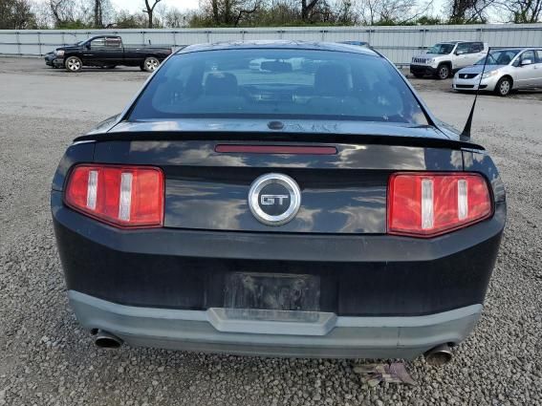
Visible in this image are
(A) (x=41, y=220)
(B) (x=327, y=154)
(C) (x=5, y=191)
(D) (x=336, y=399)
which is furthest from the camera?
(C) (x=5, y=191)

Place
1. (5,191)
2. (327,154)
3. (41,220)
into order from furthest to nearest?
(5,191)
(41,220)
(327,154)

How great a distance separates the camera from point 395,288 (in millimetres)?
1826

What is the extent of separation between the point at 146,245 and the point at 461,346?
185 centimetres

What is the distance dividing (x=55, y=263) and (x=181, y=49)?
5.99ft

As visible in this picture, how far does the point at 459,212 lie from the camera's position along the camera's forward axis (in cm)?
191

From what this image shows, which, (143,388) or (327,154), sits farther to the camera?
(143,388)

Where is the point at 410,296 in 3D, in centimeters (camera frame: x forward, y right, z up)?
(184, 53, -36)

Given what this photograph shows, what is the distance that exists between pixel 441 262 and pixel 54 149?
6.86 metres

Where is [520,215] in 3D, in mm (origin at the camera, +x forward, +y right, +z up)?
(4780, 2452, -122)

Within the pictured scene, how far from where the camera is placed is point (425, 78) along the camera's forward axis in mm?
23554

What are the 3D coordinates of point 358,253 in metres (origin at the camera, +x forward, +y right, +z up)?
(1.79, 0.33, -0.19)

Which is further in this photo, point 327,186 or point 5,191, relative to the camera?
point 5,191

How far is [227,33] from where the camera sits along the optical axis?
35.4m

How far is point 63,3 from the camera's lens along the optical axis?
185ft

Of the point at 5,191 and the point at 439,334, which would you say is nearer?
the point at 439,334

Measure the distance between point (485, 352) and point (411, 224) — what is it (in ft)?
4.01

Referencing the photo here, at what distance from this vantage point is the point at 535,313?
9.88 feet

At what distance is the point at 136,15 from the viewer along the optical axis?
53.9 m

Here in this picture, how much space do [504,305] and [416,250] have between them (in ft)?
5.47

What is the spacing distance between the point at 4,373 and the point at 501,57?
19.0 m

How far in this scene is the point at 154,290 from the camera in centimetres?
186

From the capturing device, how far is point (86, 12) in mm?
55696
